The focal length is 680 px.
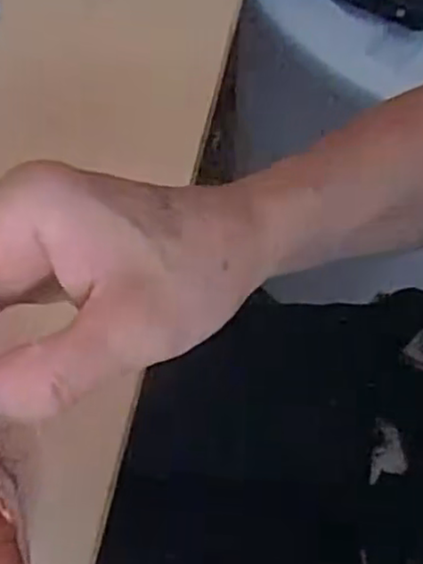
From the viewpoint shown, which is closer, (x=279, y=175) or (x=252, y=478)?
(x=279, y=175)

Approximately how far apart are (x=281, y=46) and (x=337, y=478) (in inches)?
14.45

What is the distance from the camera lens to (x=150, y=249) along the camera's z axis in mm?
207

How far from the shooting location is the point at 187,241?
21.3 centimetres

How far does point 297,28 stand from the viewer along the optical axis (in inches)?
23.97

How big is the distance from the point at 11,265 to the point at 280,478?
29.8 centimetres

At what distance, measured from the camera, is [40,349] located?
0.639ft

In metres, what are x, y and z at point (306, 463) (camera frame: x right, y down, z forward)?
(0.062, 0.119, 0.445)

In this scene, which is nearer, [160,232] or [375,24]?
[160,232]

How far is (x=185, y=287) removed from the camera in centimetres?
20.9

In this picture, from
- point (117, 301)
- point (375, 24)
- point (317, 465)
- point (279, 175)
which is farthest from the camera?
point (375, 24)

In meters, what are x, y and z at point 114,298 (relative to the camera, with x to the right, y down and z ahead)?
(-0.028, 0.005, 0.197)

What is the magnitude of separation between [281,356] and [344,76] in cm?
27.8

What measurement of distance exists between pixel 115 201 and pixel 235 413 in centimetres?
27.2

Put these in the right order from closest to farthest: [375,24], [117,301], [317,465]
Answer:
[117,301] < [317,465] < [375,24]

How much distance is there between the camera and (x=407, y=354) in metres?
0.445

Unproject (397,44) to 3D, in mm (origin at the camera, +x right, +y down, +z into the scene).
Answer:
(162, -208, 609)

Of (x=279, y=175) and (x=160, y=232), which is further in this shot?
(x=279, y=175)

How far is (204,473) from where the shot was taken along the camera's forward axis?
0.446 meters

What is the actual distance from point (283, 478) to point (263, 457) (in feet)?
0.060

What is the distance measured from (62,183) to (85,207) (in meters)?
0.011

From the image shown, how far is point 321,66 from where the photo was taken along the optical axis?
601 mm

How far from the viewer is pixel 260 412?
0.452 metres
